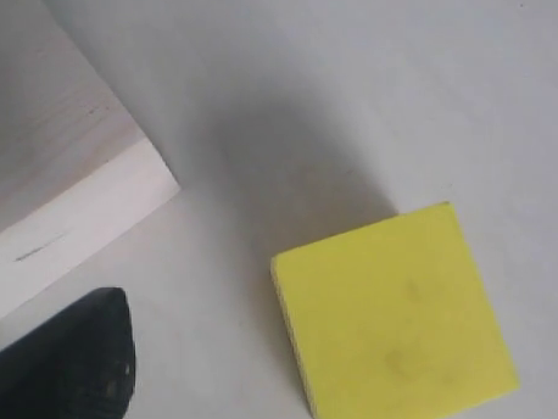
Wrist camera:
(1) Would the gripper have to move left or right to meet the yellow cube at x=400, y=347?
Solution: Right.
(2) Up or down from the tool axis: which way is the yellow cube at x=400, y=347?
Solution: Down.
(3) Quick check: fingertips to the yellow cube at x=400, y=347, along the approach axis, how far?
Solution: ~47mm.
